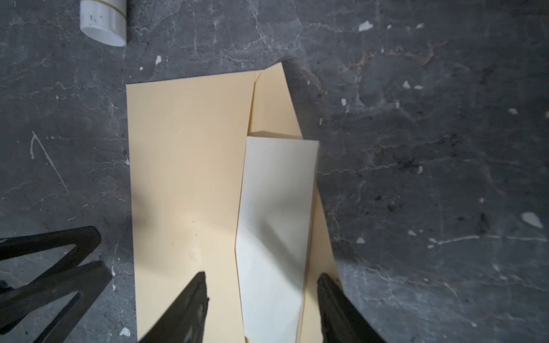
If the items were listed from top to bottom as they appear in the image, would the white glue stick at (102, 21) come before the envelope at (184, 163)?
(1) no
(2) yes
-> (2) yes
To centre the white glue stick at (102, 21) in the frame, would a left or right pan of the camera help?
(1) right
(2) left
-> (2) left
